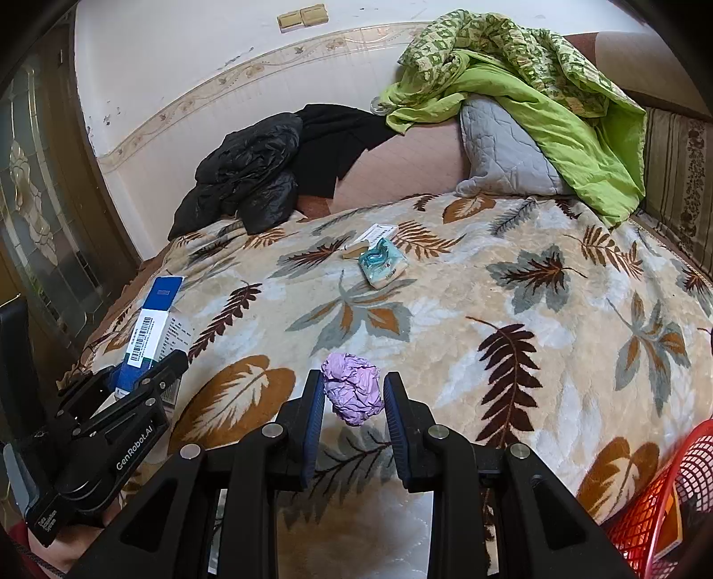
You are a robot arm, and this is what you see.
> To get to the blue-and-white box near (152,325), must the teal packet move right or left in the picture?
left
> Going from the blue-and-white box near (152,325) to the crumpled purple wad near (352,394), what are the camera-frame left/right, up/down and forward/back distances? (Unit: centimetres)
right: 15.4 cm, down: 2.4 cm, back: 5.4 cm
> To reach the teal packet, which is stationary, would the crumpled purple wad move closer to the camera or farther from the camera?
farther
> In the image, does the teal packet appear up or down from the crumpled purple wad?
up
> Estimate the width of the teal packet: is it above 12 cm? Yes or no?
no
